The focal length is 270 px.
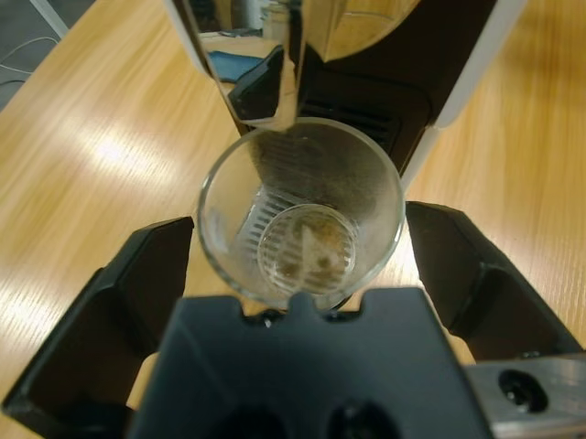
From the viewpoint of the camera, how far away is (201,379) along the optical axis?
4.5cm

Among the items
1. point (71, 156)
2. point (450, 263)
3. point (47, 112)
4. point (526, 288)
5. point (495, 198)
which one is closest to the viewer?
point (526, 288)

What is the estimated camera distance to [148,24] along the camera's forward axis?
0.300 meters

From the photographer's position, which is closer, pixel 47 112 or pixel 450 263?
pixel 450 263

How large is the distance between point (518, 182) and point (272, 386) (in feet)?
0.798

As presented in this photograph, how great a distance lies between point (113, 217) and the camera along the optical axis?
0.224 metres

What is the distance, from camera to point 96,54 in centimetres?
29.2

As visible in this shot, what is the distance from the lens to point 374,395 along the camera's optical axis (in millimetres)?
42

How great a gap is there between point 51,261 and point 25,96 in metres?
0.207

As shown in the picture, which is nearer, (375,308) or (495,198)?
(375,308)

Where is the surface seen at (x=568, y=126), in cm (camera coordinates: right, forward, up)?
(22.0, 21.5, 9.1)

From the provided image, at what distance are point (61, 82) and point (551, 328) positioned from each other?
424mm

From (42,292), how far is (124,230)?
0.253 ft

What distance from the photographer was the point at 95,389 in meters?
0.065

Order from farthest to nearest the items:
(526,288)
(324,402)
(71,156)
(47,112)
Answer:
(47,112) → (71,156) → (526,288) → (324,402)

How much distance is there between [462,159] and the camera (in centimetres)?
21.4

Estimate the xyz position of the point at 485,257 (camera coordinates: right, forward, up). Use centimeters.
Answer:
(5.1, 7.4, -0.6)

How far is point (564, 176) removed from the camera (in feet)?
0.664

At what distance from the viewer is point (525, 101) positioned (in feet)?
0.742

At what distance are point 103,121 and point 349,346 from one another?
0.316m

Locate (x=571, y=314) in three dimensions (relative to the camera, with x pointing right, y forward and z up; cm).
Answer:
(17.7, 17.2, -5.0)

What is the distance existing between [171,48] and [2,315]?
0.952 feet

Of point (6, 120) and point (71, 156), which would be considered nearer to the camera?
point (71, 156)
